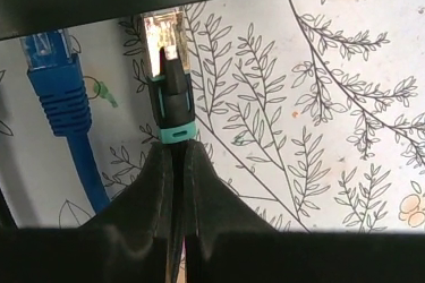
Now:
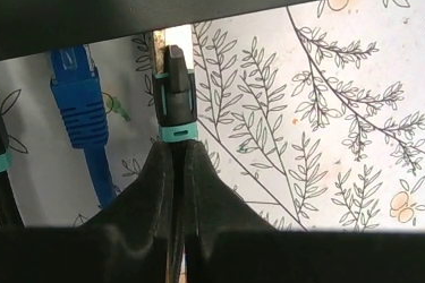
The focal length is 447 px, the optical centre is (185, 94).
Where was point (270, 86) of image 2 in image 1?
[268, 76]
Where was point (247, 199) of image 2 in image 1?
[242, 194]
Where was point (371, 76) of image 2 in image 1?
[380, 69]
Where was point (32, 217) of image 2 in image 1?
[19, 202]
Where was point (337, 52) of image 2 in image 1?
[342, 42]
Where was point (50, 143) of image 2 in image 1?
[35, 126]
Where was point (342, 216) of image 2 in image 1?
[346, 217]
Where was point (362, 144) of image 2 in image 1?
[369, 141]
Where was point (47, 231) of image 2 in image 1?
on the gripper
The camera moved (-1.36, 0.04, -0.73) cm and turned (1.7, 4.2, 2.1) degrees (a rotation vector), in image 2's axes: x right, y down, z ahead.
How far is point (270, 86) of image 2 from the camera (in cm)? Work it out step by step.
Same point in image 1: (268, 76)
Lens distortion: small
Without the rotation = (268, 76) rotated by (-1.7, -4.2, -2.1) degrees = (234, 87)
Disparity in x = 234 - 270 = -36 px
Pixels from centre = 234 - 185 = 49 px
Depth = (focal length * move right - pixels from centre * move ahead) / disparity = (447 * (-1.36) - 49 * (-0.73)) / (-36) = (-607.92 - (-35.77)) / (-36) = -572.15 / (-36) = 15.9 cm
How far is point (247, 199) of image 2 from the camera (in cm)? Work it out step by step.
Same point in image 1: (242, 194)
Lens distortion: small
Without the rotation = (242, 194) rotated by (-1.7, -4.2, -2.1) degrees = (213, 206)
Disparity in x = 213 - 247 = -34 px
Pixels from centre = 213 - 185 = 28 px
Depth = (focal length * move right - pixels from centre * move ahead) / disparity = (447 * (-1.36) - 28 * (-0.73)) / (-34) = (-607.92 - (-20.44)) / (-34) = -587.48 / (-34) = 17.3 cm
